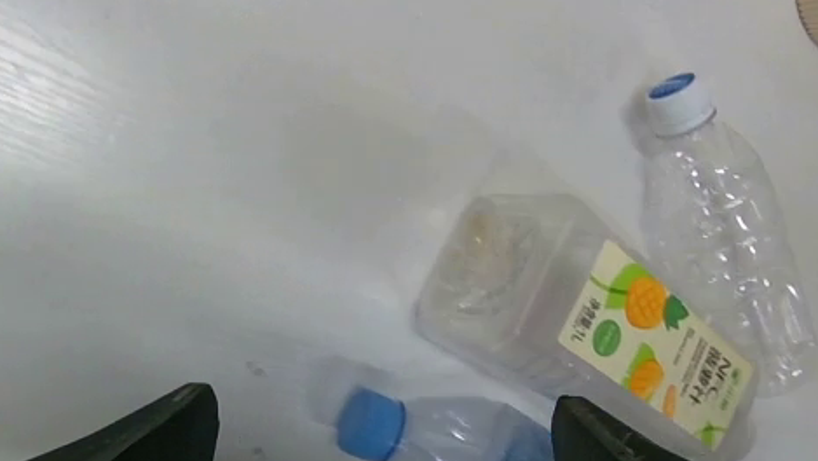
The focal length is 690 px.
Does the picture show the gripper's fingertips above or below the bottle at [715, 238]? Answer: Below
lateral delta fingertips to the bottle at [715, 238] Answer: Right 19.6 centimeters
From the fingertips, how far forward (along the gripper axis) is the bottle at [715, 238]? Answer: 23.5 centimeters
